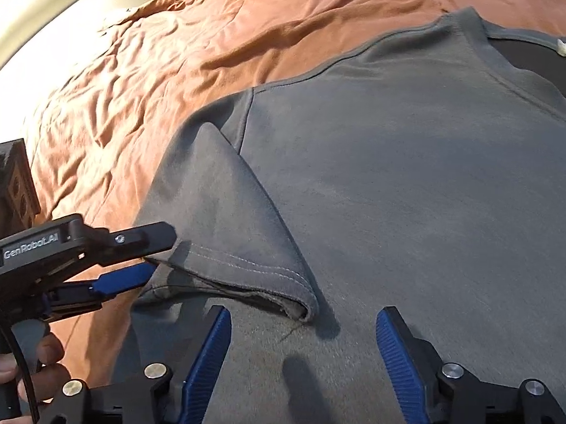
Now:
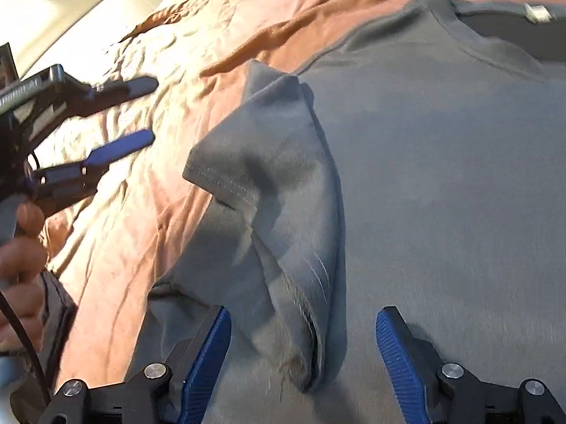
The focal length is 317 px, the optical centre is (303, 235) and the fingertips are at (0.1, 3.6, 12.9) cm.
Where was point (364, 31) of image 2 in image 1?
[386, 42]
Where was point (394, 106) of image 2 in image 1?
[414, 125]
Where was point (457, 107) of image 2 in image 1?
[482, 136]
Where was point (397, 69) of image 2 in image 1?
[420, 87]
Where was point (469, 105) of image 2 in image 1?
[494, 136]
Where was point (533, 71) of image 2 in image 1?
[563, 109]
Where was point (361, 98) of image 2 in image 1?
[379, 112]
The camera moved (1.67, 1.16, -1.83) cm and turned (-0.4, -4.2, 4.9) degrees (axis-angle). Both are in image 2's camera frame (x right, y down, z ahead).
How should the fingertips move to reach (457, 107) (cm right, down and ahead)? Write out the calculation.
Match in image 1: (482, 136)
Lens distortion: too large to triangulate
Estimated depth ≈ 15.8 cm
Right of the camera ≈ 9.0 cm
Down from the camera ≈ -7.5 cm
Offset = (right, down, depth) - fingertips = (9.0, -7.5, 15.8) - (0.1, 3.6, 12.9) = (8.9, -11.1, 2.9) cm
Between the fingers? no
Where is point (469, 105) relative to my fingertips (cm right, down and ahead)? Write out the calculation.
Match in image 1: (494, 136)
Lens distortion: too large to triangulate
Estimated depth ≈ 15.5 cm
Right of the camera ≈ 9.7 cm
Down from the camera ≈ -7.7 cm
Offset = (right, down, depth) - fingertips = (9.7, -7.7, 15.5) - (0.1, 3.6, 12.9) = (9.6, -11.3, 2.6) cm
Between the fingers? no
